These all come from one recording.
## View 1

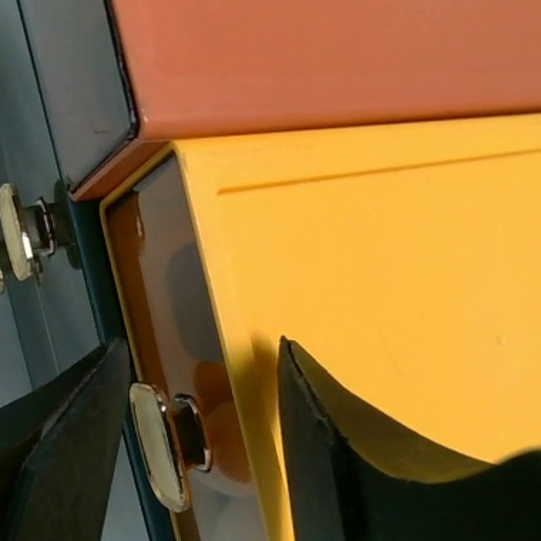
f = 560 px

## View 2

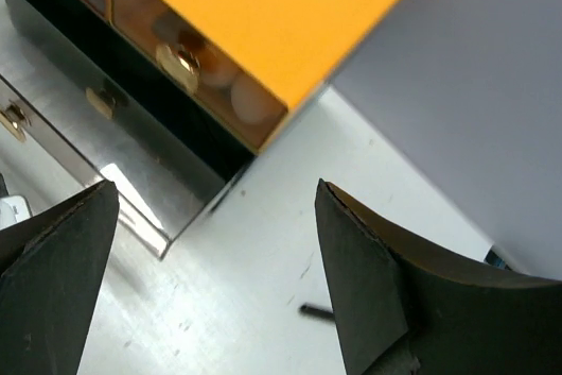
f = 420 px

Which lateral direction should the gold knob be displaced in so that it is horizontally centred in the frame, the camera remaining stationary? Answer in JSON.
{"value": "right"}

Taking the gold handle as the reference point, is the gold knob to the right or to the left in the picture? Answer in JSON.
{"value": "right"}

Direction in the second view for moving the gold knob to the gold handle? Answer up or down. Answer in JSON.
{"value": "down"}

